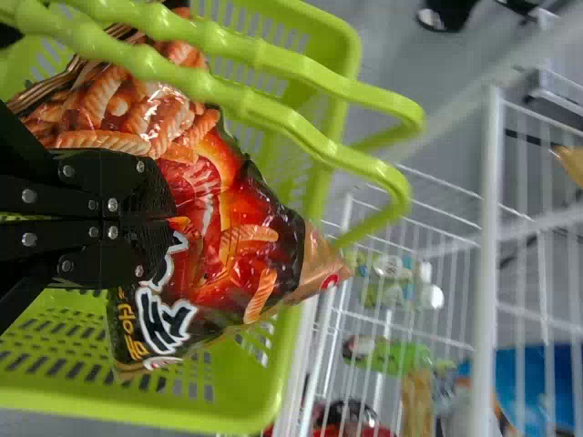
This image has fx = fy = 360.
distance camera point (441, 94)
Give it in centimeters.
Point (441, 94) sits about 175.7 centimetres away.
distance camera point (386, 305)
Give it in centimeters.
Point (386, 305) sits about 73.1 centimetres away.
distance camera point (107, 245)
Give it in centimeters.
Point (107, 245) sits about 12.8 centimetres away.
